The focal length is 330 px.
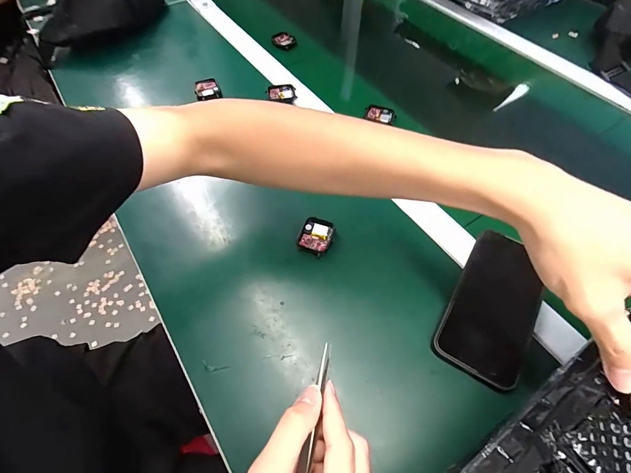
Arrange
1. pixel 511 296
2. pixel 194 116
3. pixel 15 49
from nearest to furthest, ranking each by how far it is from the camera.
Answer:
pixel 194 116 < pixel 511 296 < pixel 15 49

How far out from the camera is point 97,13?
0.66m

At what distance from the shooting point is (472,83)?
0.78 m

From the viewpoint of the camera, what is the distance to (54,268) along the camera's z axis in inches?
47.87

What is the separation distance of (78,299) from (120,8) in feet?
3.08

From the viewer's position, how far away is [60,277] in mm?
1204

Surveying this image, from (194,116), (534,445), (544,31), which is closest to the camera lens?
(534,445)

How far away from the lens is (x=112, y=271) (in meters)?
1.20

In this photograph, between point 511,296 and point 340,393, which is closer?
point 340,393

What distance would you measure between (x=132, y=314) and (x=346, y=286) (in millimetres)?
1015

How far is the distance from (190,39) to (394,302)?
63.1 centimetres

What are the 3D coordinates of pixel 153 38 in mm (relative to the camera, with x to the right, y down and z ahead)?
(-293, -360, 604)

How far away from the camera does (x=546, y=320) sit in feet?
1.12

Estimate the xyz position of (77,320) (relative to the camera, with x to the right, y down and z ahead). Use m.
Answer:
(-0.783, 0.276, 1.095)

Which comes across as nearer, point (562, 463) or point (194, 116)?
point (562, 463)

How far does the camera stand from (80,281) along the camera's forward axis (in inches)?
46.86

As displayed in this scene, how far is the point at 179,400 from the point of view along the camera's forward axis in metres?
0.46

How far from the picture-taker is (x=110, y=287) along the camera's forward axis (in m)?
1.16

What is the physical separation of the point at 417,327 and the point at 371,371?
63 millimetres

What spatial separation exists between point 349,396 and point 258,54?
0.76 m

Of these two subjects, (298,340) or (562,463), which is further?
(298,340)

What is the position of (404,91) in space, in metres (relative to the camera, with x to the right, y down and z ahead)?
(0.318, -0.514, 1.179)

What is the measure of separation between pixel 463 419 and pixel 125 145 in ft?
1.13
